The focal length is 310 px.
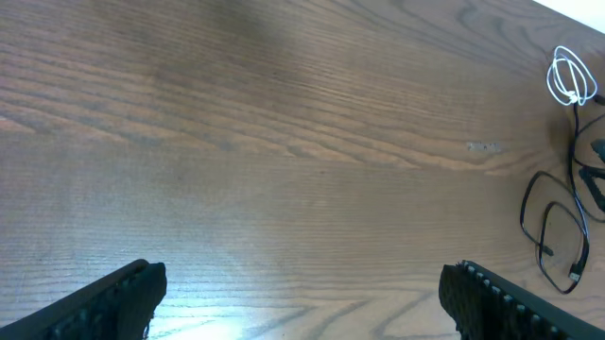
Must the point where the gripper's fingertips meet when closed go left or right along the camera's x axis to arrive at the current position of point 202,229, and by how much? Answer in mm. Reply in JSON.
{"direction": "left", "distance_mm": 107}

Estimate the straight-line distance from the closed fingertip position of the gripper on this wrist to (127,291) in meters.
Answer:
0.049

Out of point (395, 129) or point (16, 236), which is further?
point (395, 129)

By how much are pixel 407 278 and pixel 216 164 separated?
0.304 m

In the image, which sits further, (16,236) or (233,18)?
(233,18)

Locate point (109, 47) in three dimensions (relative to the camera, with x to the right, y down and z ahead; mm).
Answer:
(-192, -120, 298)

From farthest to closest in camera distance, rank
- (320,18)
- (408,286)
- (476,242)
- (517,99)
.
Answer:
(517,99), (476,242), (408,286), (320,18)

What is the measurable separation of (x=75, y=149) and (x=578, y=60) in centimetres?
90.2

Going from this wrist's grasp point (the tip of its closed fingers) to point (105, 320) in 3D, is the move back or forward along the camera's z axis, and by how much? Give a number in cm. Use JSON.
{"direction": "back", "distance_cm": 2.1}

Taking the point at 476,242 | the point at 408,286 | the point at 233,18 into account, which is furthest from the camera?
the point at 476,242

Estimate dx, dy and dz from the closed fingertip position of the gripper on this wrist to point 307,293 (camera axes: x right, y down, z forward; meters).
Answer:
(0.004, 0.114, 0.273)

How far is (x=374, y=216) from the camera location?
413 millimetres

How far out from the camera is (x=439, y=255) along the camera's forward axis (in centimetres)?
45.7

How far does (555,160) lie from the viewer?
59.4 centimetres

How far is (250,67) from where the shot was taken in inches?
13.99

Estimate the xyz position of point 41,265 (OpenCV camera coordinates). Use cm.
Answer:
(-23.2, 8.4, 26.8)

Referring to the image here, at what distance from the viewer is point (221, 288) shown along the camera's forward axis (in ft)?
1.078

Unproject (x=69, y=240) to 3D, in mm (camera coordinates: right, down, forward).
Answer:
(-215, 64, 277)

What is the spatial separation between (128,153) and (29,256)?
11.9cm

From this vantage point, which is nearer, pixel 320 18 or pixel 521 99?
pixel 320 18

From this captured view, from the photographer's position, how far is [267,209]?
0.354 metres

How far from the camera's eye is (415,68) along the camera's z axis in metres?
0.459

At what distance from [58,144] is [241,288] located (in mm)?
227

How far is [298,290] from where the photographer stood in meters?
0.364

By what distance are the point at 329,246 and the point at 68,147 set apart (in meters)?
0.293

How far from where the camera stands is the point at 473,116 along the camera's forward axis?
0.504 metres

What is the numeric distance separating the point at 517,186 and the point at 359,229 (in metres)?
0.339
